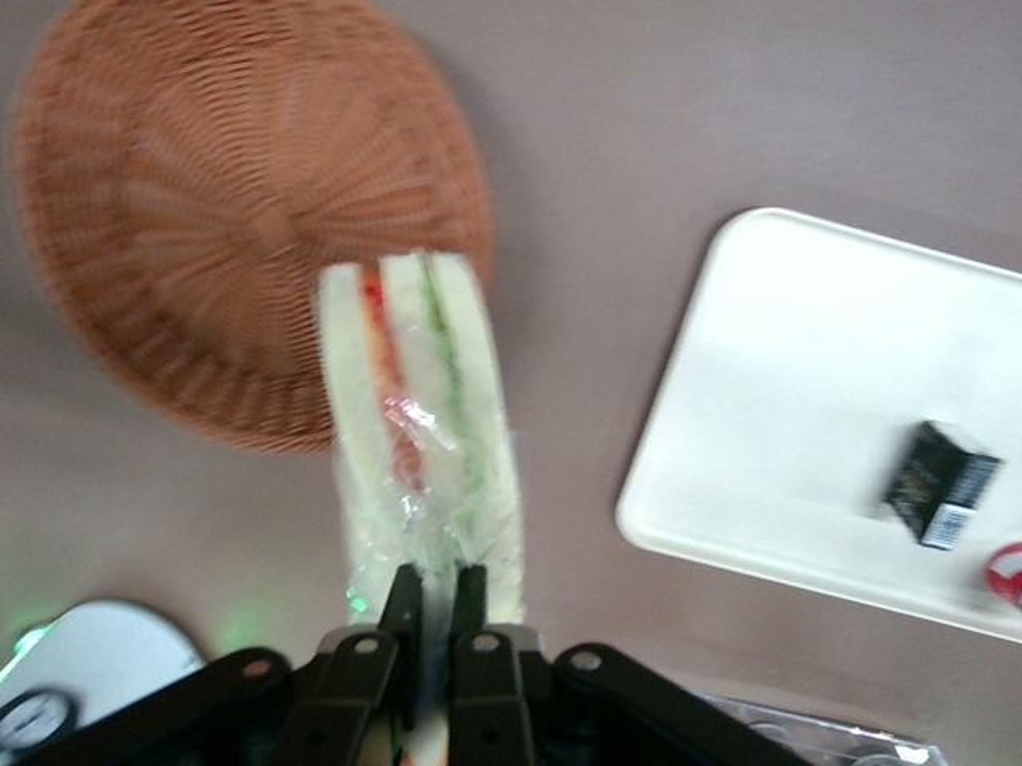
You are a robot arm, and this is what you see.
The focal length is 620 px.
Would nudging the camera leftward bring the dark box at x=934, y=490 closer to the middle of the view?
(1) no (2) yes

1

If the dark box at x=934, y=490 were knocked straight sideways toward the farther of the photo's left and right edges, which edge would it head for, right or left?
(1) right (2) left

2

